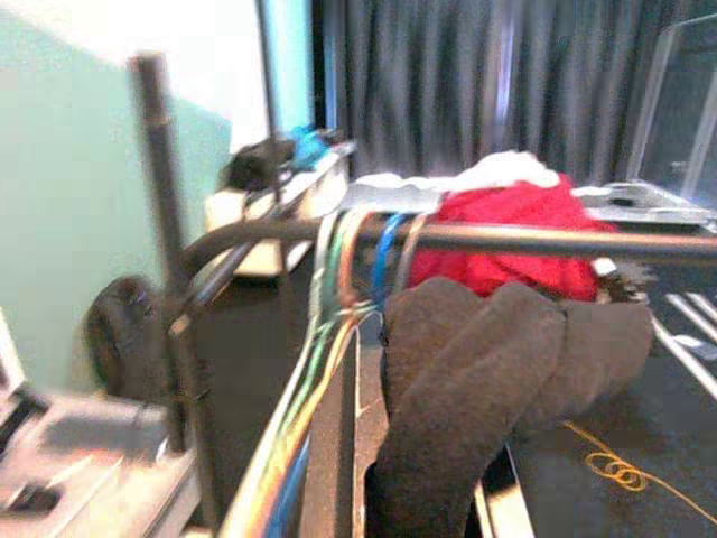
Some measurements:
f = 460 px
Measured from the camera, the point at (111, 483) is 784 millimetres away.
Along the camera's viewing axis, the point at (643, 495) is 1068 millimetres out.
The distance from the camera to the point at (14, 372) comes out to 1030 millimetres.
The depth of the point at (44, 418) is 909 millimetres.
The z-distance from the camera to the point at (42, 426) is 894 millimetres.
